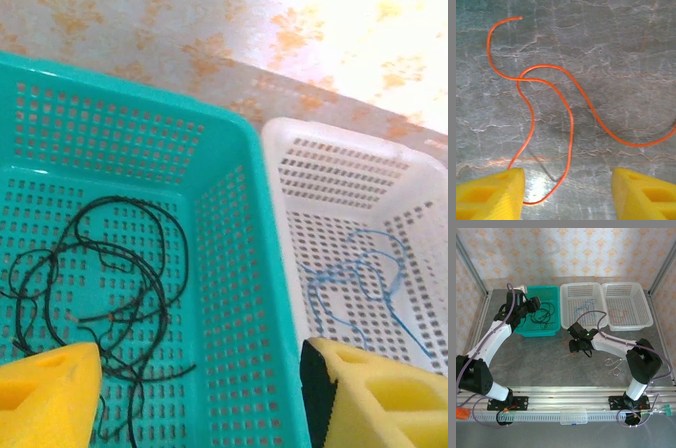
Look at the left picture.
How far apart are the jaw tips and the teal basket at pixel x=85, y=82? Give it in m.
0.277 m.
